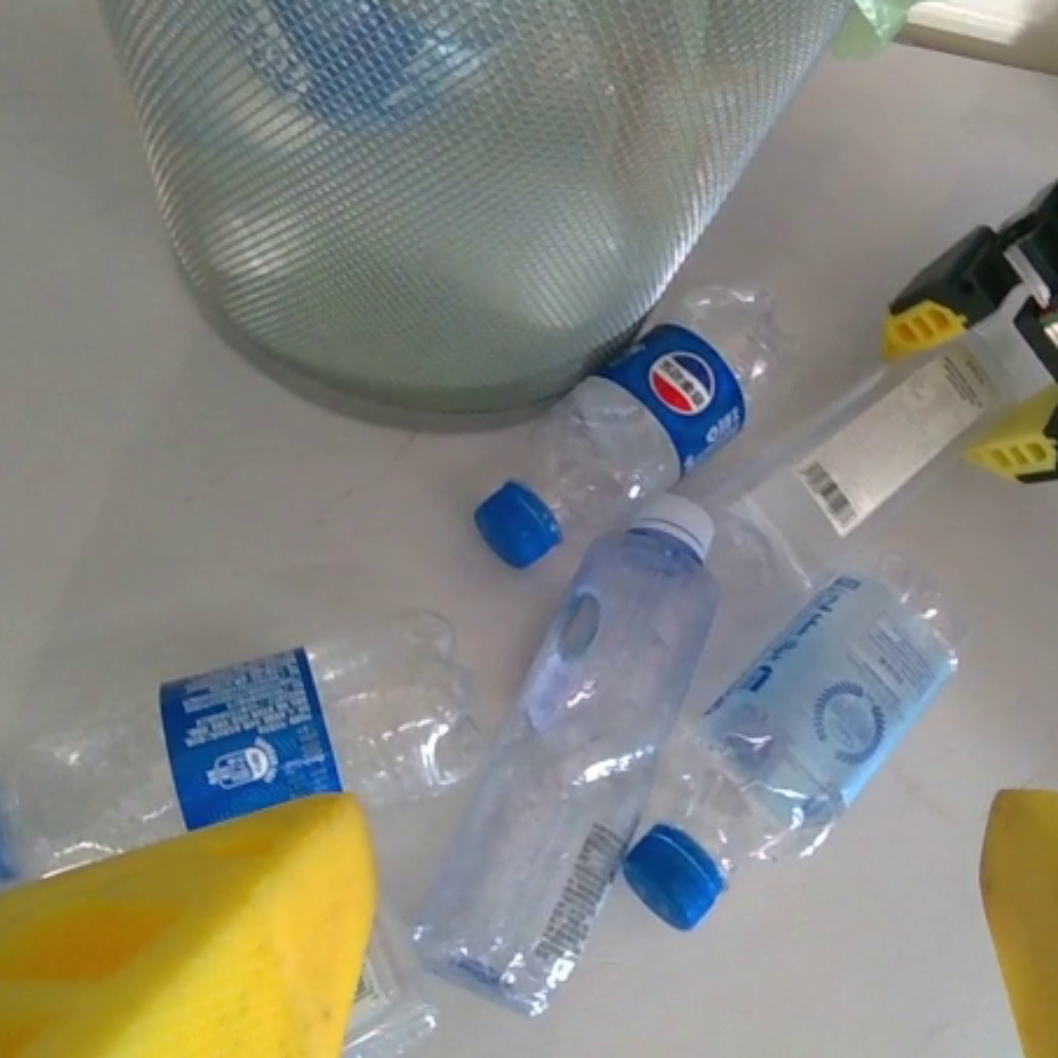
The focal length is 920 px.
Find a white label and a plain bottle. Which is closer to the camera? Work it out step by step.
White label: at (876, 454), depth: about 38.1 cm
Plain bottle: at (533, 860), depth: about 28.2 cm
Depths: 28.2 < 38.1
Closer to the camera: plain bottle
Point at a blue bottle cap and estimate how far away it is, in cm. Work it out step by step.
Location: (673, 874)
Endpoints: (640, 843), (709, 912)
Size in the image = sqrt((709 - 640)^2 + (912 - 843)^2) = 98 px
Real size: about 3.2 cm
Distance from the camera = focal length * real size / size in the image = 920 * 3.2 / 98 = 30.0 cm
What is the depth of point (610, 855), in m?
0.29
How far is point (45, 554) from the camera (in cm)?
31.2
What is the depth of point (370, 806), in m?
0.28
